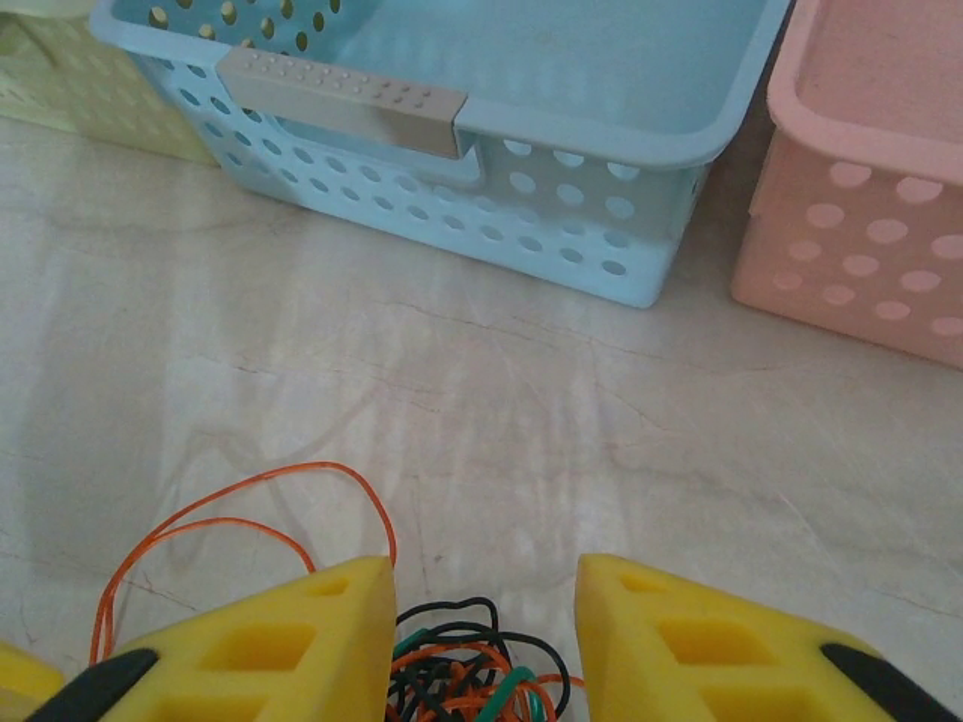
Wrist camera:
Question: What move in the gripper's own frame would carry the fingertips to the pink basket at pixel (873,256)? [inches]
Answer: right: 4.1, up: 1.2, forward: 3.3

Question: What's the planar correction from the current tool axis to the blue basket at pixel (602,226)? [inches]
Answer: right: 1.4, up: 1.2

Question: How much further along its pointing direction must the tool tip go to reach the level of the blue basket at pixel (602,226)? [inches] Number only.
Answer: 4.2

